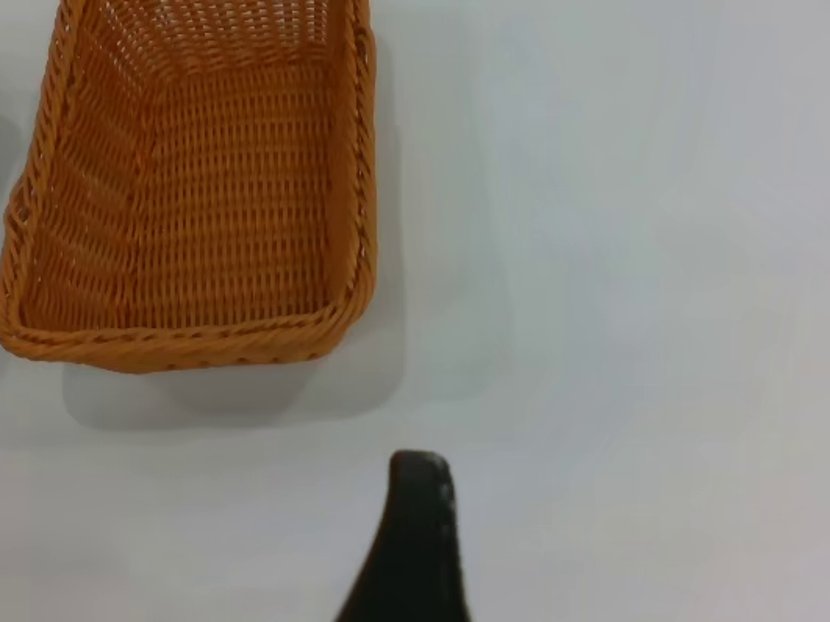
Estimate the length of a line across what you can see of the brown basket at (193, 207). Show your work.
Real size ≈ 19.7 cm
Opposite edges: (32, 149), (372, 146)
Size in pixels = √((372 − 32)² + (149 − 146)²) = 340 px
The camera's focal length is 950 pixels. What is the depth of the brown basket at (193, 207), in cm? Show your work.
Depth = focal length × real size ÷ size in pixels = 950 × 19.7 ÷ 340 = 55.0 cm
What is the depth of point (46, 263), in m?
0.521
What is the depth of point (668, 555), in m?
0.450
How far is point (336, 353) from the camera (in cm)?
53.0
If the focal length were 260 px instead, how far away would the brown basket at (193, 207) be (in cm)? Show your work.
Depth = focal length × real size ÷ size in pixels = 260 × 19.7 ÷ 340 = 15.1 cm
